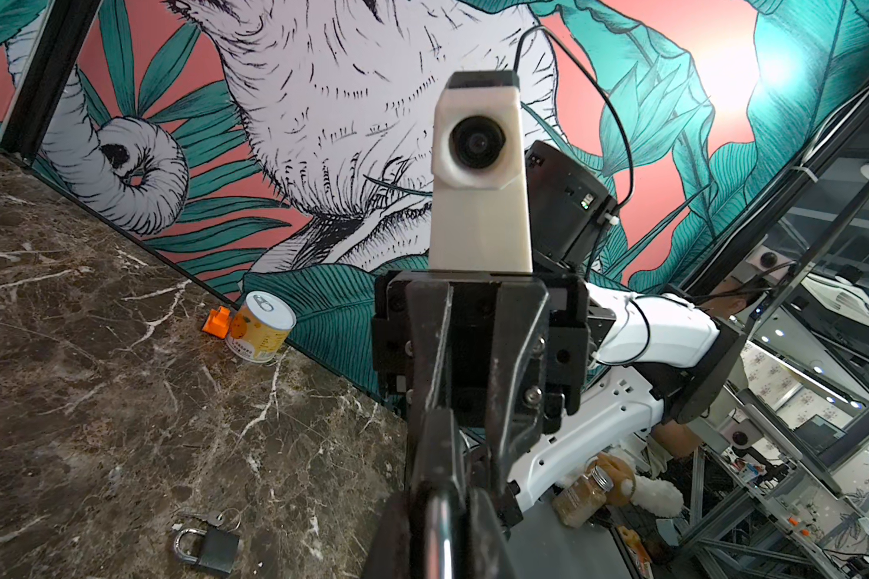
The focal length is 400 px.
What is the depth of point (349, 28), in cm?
58.6
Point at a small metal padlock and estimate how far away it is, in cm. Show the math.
Position in the image: (214, 559)
Opposite edges: (174, 538), (234, 558)
Span in pixels = √((234 − 174)² + (558 − 538)²) = 63 px
Physical span ≈ 5.2 cm
Depth = focal length × physical span / span in pixels = 400 × 5.2 / 63 = 33.0 cm
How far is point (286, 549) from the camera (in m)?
0.39
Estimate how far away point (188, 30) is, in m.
0.58
